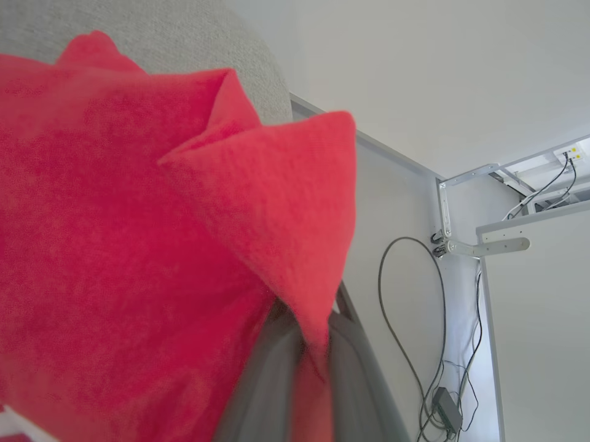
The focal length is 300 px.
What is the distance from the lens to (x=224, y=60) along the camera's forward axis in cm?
27.5

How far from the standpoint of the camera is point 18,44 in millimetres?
170

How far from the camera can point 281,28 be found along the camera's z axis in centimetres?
56.0

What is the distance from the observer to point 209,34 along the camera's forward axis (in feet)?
0.90

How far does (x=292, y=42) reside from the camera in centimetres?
56.8
